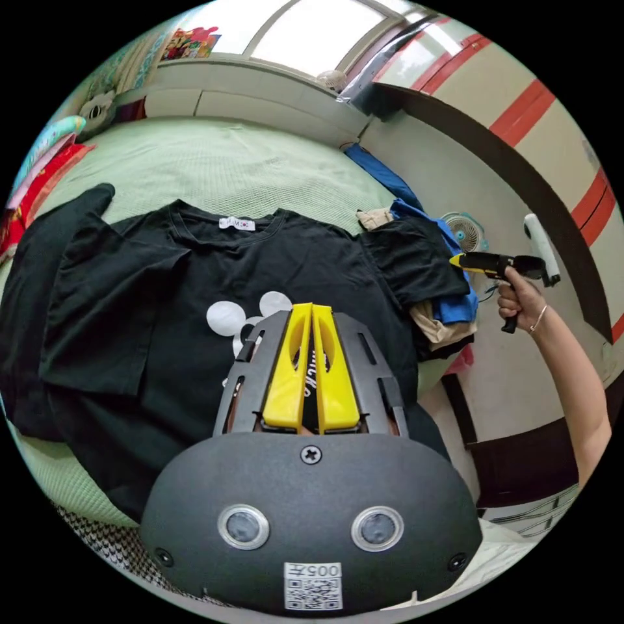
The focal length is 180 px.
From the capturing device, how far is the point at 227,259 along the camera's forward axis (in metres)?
0.27

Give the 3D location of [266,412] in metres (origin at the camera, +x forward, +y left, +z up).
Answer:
(0.064, 0.019, -0.037)

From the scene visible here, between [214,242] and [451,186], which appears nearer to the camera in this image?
[214,242]

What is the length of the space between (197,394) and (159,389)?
0.159ft

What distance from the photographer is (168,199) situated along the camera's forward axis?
254mm

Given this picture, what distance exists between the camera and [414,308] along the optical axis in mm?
351

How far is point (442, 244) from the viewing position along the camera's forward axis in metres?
0.36

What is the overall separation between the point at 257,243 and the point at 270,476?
13.19 inches

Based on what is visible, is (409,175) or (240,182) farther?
(409,175)

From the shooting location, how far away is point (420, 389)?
1.212 feet

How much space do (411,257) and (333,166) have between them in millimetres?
847

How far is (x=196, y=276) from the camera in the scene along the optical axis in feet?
0.77

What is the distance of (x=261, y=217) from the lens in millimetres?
357

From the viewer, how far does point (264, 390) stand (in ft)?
0.23

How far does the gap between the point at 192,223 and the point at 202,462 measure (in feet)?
1.18

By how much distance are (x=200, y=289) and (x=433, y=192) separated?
5.354ft

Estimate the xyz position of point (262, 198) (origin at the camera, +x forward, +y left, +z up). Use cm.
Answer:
(38.0, 12.9, 28.7)

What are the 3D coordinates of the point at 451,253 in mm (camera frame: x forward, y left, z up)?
(357, -328, 153)

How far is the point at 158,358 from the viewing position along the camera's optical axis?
169 mm

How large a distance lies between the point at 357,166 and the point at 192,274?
1531 millimetres

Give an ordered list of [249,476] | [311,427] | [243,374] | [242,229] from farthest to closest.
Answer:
[242,229], [311,427], [243,374], [249,476]

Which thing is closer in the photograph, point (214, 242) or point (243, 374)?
point (243, 374)

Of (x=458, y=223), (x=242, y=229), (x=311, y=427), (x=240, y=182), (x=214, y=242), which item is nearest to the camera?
(x=311, y=427)
